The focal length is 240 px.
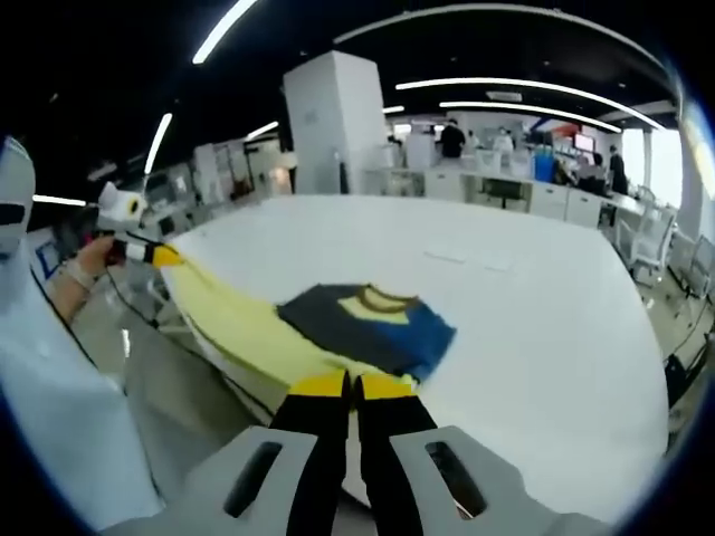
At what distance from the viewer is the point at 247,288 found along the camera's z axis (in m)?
0.613

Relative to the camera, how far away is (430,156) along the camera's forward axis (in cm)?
234.2

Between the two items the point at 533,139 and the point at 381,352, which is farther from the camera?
the point at 533,139

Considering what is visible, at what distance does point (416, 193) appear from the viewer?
3274 mm

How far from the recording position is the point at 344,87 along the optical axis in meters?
2.441

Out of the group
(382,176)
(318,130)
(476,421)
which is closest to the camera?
(476,421)

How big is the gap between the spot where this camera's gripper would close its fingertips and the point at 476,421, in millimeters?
234

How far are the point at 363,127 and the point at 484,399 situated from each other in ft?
10.998

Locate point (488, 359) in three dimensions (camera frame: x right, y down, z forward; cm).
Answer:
(21.7, 14.7, 31.8)

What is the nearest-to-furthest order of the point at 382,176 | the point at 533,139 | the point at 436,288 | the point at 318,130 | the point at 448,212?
the point at 436,288 < the point at 448,212 < the point at 318,130 < the point at 382,176 < the point at 533,139

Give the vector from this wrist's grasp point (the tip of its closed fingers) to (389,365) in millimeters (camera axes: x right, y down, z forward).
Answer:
(42, 92, 206)

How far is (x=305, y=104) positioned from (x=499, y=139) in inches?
174.06

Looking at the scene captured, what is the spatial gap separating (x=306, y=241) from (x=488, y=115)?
6.978 meters

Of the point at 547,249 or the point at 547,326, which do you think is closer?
the point at 547,326

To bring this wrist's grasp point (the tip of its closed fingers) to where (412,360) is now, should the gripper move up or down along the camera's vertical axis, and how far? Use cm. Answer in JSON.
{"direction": "down", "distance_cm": 8.3}

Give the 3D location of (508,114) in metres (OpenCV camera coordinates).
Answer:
(4.273, -4.243, 4.461)

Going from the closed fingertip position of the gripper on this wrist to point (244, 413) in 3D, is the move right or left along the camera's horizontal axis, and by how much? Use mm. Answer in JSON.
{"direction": "left", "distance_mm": 179}

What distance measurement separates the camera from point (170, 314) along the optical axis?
4.578 feet

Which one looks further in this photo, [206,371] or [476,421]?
[206,371]

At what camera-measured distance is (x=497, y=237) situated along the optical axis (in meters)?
0.700

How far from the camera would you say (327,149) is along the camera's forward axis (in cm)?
289.7

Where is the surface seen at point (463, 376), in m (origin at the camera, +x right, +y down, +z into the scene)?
(0.163, 0.163, 0.301)

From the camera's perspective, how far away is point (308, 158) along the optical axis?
313.5 centimetres

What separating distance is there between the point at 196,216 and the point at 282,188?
2233mm

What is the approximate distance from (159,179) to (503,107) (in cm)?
898.0

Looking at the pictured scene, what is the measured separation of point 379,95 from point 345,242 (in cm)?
340.4

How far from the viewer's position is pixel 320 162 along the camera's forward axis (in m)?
3.063
